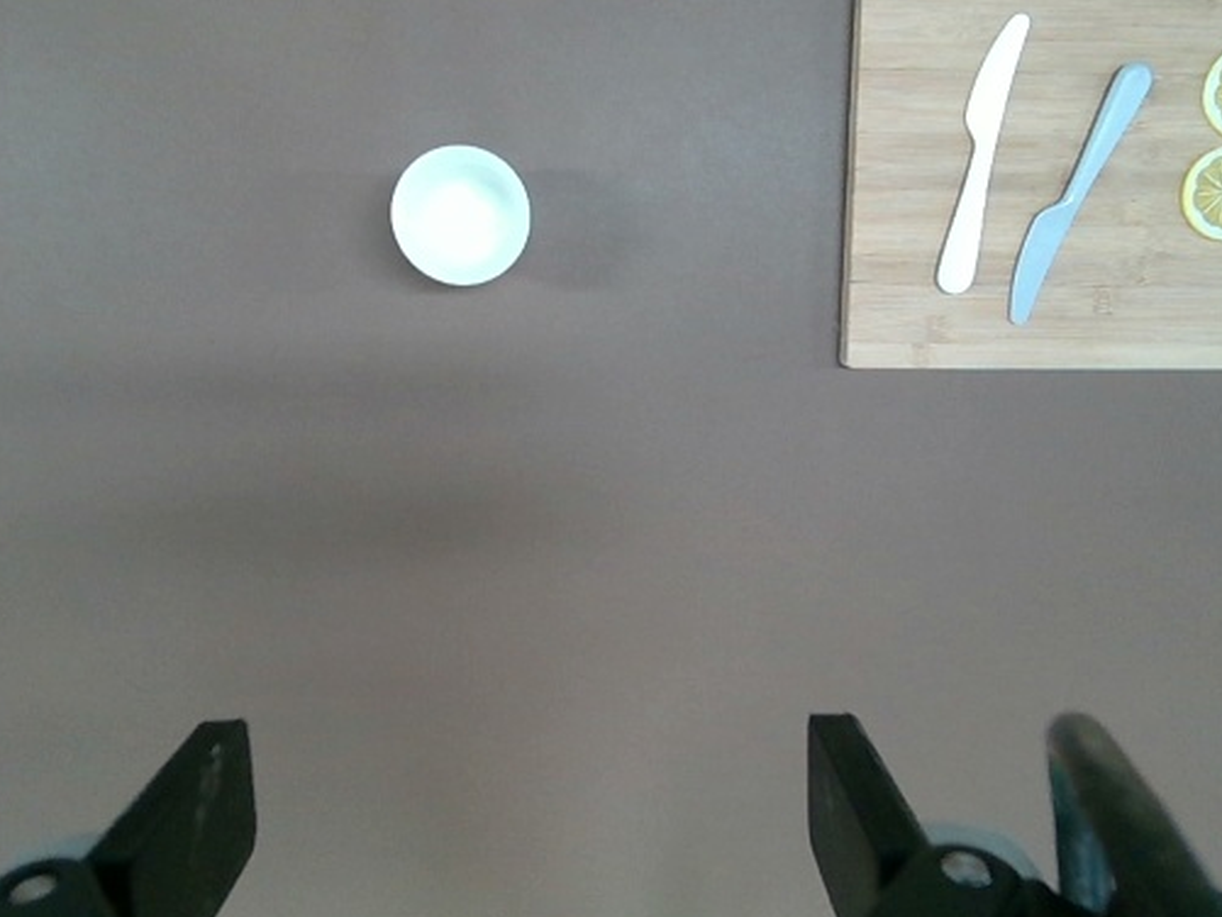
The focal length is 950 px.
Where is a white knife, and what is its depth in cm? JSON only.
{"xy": [993, 79], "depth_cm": 57.6}
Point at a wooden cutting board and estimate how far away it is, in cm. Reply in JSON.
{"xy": [1140, 291], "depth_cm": 60.3}
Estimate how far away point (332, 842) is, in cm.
65.9
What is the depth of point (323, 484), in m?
0.62
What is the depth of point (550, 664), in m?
0.64
